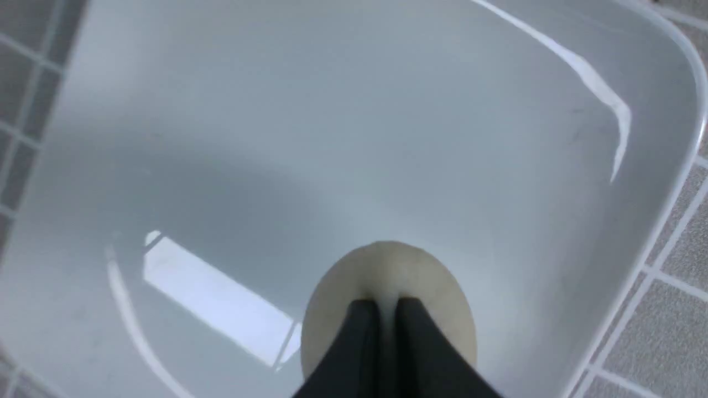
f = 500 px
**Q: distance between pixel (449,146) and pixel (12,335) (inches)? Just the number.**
9.8

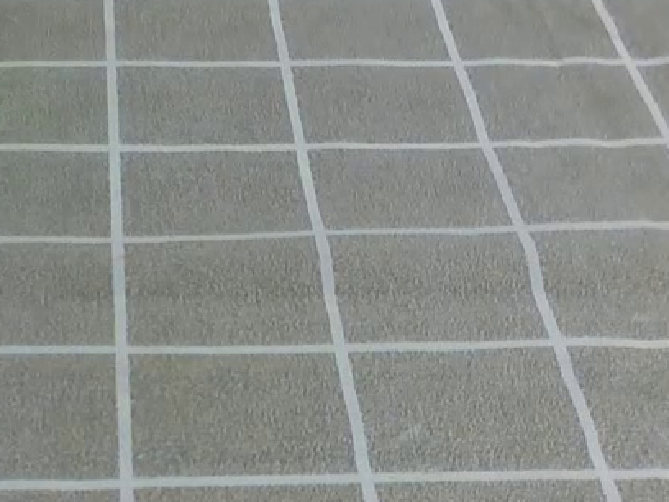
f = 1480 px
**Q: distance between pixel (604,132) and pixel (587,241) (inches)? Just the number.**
2.1

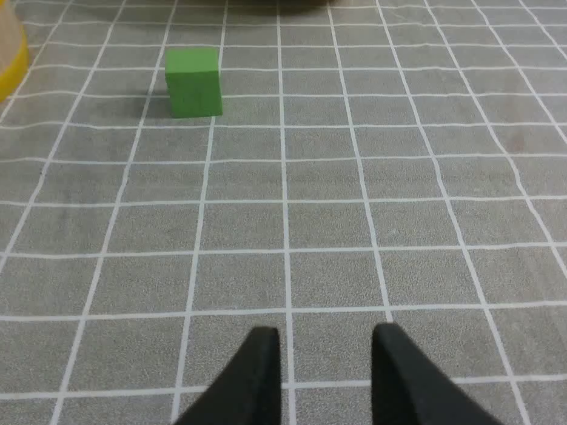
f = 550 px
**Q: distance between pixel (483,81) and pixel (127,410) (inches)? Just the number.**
14.1

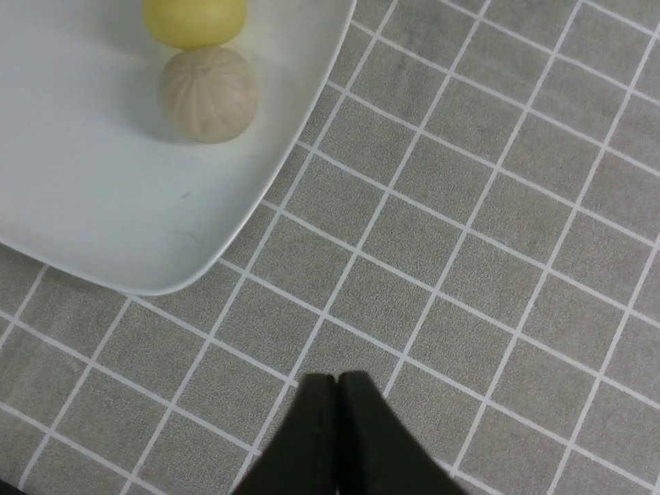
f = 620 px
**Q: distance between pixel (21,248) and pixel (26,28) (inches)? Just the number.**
5.2

